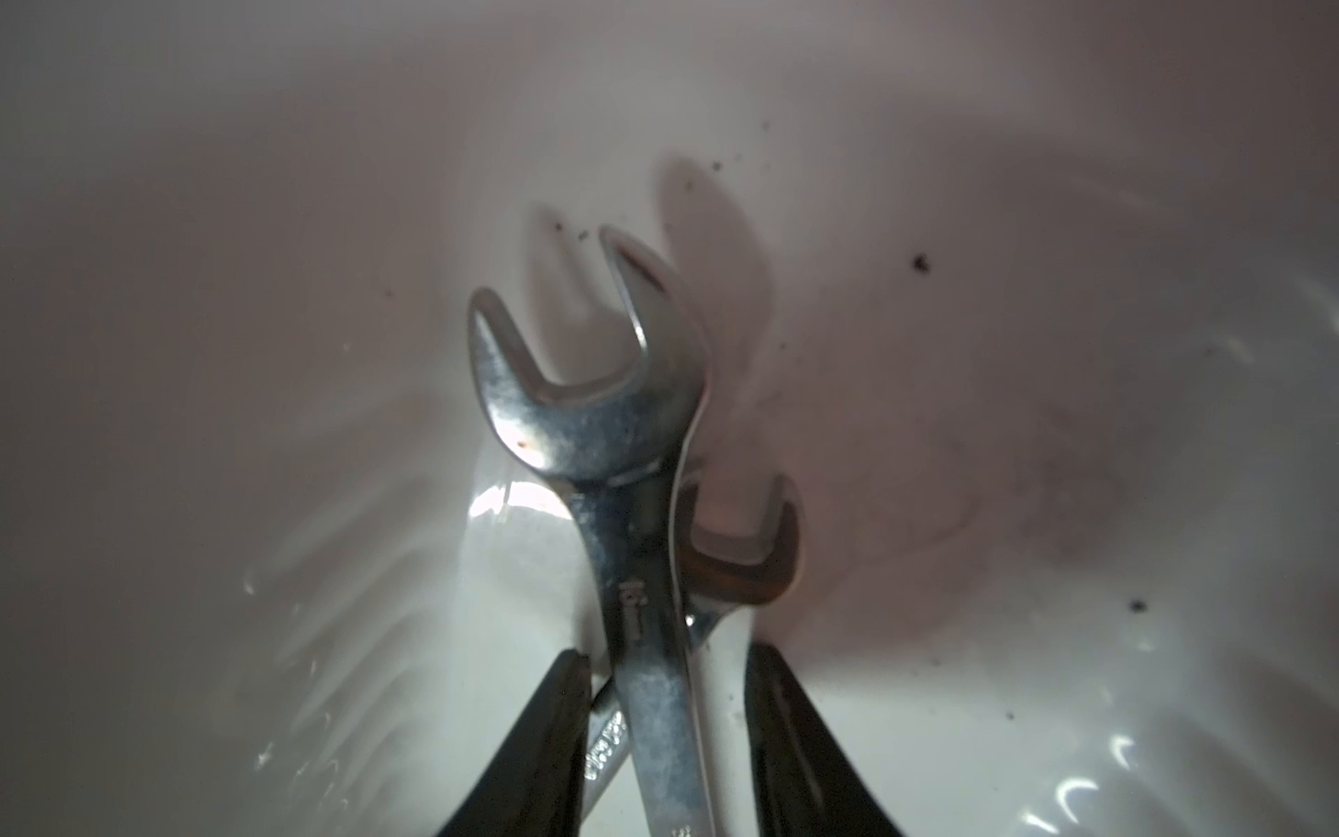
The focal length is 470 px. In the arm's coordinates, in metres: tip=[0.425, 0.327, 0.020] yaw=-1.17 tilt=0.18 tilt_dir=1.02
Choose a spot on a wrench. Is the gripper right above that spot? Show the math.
Wrench: pixel (597, 434)
Going straight down, the gripper lands at: (664, 680)
Gap right in the image ≈ -0.009 m
Gap up in the image ≈ 0.053 m
Image right, in the arm's axes = (cos(yaw), sin(yaw)) = (cos(-1.17), sin(-1.17)) = (0.390, -0.921)
Image up, in the arm's axes = (-sin(yaw), cos(yaw)) = (0.921, 0.390)
Move = gap right * image right + gap up * image up = -0.009 * (0.390, -0.921) + 0.053 * (0.921, 0.390) = (0.045, 0.029) m
New position = tip + move = (0.425, 0.327) + (0.045, 0.029) = (0.470, 0.356) m
Distance to move = sqrt(0.045^2 + 0.029^2) = 0.054 m
Lined up (within 0.02 m)? 0.054 >= 0.02, so no
